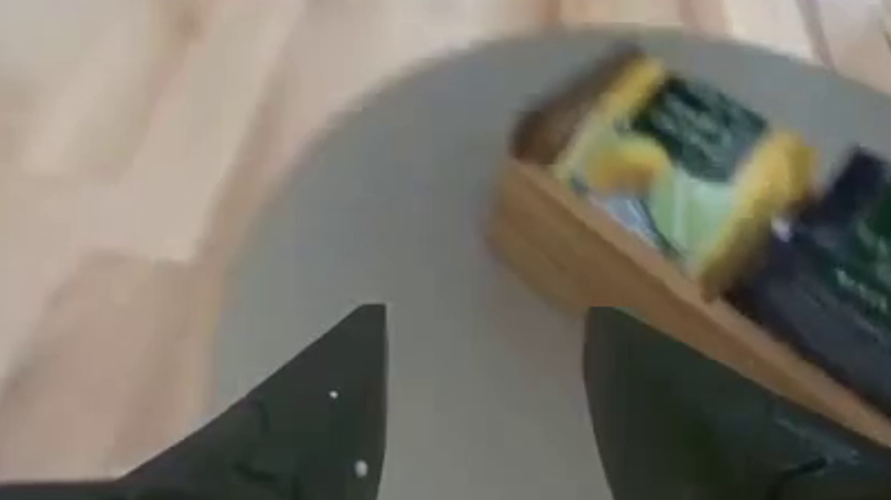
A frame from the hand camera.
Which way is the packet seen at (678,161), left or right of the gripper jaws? I'd say right.
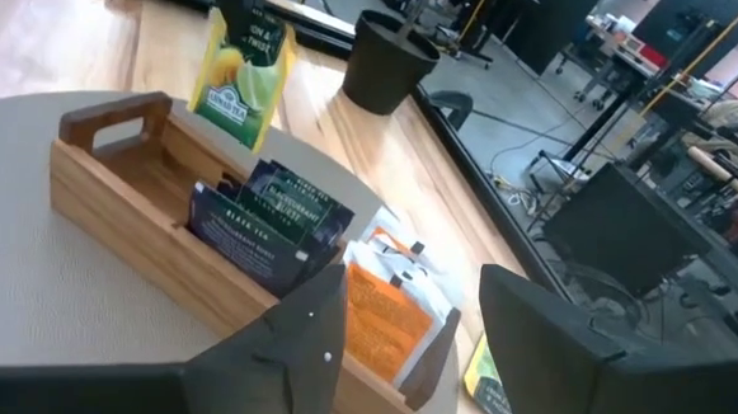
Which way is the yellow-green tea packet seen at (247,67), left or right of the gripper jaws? I'd say left.
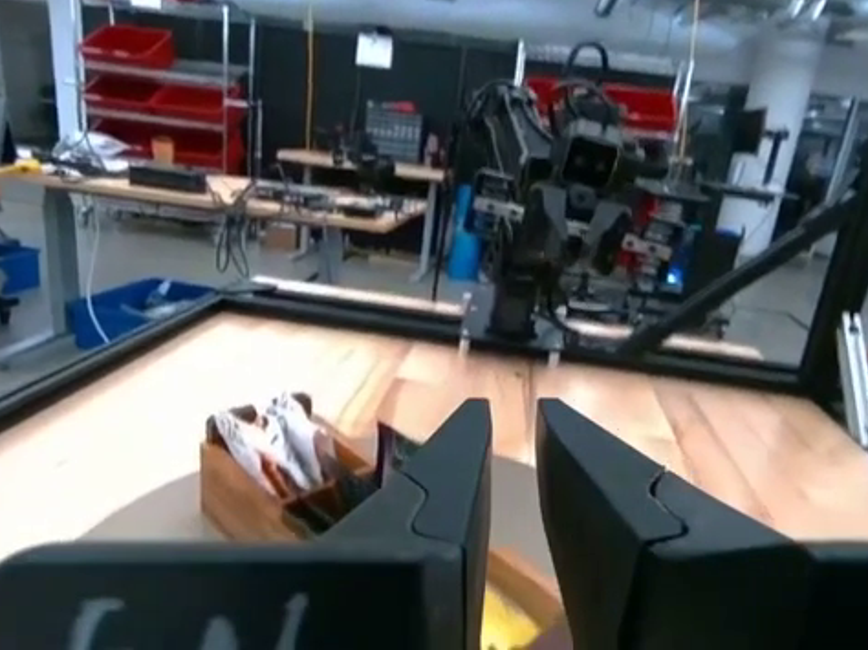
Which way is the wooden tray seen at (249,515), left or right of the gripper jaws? I'd say left.
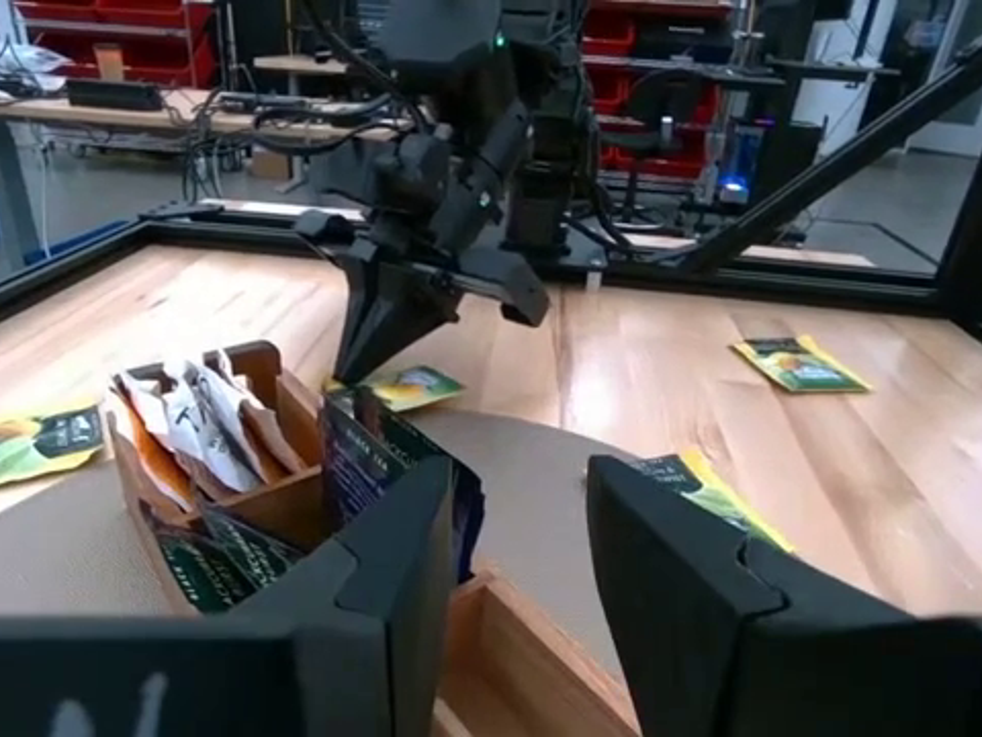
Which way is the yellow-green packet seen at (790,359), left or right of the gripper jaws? I'd say right.
